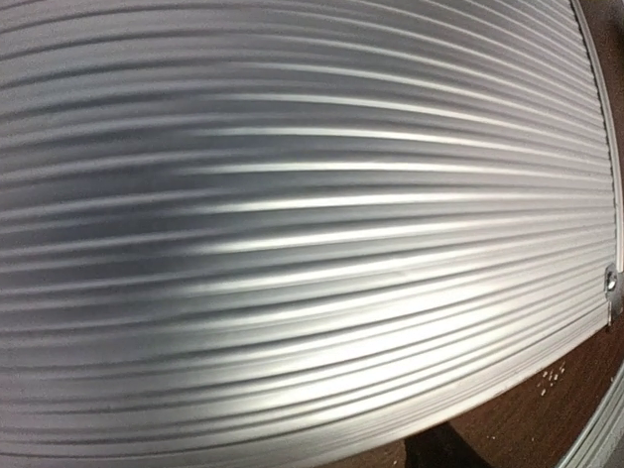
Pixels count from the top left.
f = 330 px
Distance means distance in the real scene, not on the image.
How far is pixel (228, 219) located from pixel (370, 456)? 0.126 metres
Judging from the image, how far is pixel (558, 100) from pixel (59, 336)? 0.104 metres
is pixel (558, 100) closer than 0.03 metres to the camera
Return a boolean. false
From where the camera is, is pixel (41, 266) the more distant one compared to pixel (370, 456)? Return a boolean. false
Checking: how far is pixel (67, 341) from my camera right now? 0.031 metres
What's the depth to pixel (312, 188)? 0.041 metres
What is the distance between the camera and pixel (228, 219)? 0.038 metres
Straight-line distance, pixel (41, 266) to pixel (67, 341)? 0.009 metres
